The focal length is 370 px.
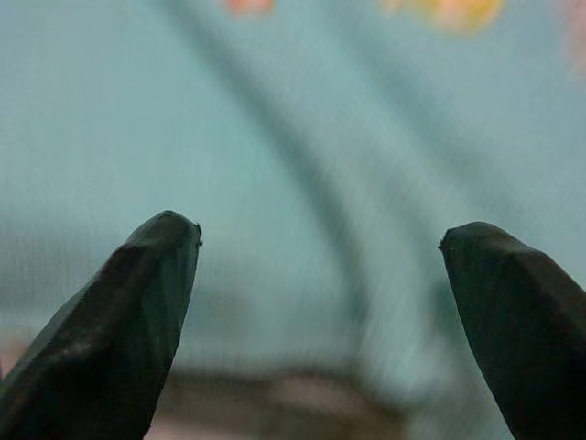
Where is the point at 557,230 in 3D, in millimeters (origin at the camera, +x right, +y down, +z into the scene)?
(89, 5, 125)

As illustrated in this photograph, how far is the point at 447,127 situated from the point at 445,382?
9.4 cm

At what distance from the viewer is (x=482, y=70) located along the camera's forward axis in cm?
16.8

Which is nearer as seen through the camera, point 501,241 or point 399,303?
point 501,241

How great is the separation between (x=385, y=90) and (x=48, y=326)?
0.470ft

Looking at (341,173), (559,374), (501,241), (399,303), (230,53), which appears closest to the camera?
(559,374)

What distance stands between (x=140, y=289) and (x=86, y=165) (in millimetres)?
97

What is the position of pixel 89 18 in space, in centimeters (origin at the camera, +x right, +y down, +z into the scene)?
(-10.1, -9.7, 17.9)

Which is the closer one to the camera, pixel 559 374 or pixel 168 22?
pixel 559 374

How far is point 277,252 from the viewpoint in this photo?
125 mm

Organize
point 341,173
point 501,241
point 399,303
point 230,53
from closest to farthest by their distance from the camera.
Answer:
point 501,241
point 399,303
point 341,173
point 230,53

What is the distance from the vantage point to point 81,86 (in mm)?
159

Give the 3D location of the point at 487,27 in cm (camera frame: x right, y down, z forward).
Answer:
(9.7, -9.5, 18.5)

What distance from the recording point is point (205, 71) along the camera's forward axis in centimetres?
16.2

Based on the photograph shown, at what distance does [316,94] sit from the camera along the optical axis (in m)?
0.152

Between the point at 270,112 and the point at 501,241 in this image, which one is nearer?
the point at 501,241

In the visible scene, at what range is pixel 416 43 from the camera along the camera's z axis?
6.80 inches

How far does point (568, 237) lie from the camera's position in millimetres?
124

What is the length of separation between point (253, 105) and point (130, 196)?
0.060 metres

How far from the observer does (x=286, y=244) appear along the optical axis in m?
0.125

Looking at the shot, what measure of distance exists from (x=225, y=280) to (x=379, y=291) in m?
0.052

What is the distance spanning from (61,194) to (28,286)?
0.039 metres

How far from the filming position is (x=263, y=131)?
14.5 centimetres
